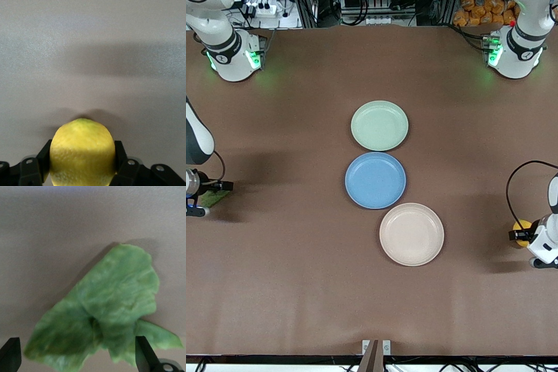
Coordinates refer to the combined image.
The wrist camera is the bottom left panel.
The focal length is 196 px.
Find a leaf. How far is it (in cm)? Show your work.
Position in the image: (105, 303)
Edge pixels: (28, 339), (154, 295)
Span in the image = sqrt((154 - 28)^2 + (339 - 295)^2) = 133 px
True span: about 10.3 cm
Distance from the camera = focal length * true span / span in the image = 196 * 10.3 / 133 = 15.2 cm
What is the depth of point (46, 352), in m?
0.151
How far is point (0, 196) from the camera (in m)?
0.127
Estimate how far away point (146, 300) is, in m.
0.145
